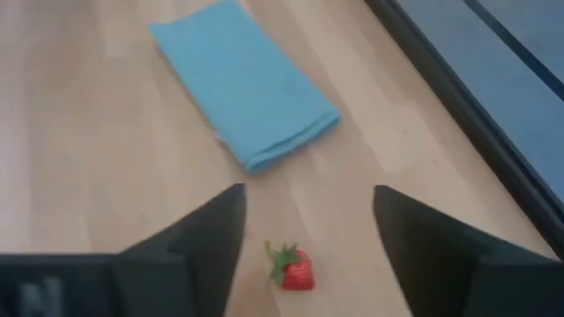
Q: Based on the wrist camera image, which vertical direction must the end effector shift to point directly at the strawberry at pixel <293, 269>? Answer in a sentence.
Per the wrist feed, pointing the jaws at the strawberry at pixel <293, 269> needs a move down.

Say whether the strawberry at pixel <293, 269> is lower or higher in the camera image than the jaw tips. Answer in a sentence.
In the camera image, the strawberry at pixel <293, 269> appears lower than the jaw tips.

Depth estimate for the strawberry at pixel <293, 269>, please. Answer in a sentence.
The distance from the camera to the strawberry at pixel <293, 269> is 0.217 m.

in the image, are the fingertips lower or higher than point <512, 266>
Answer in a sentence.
In the image, the fingertips appear higher than point <512, 266>.

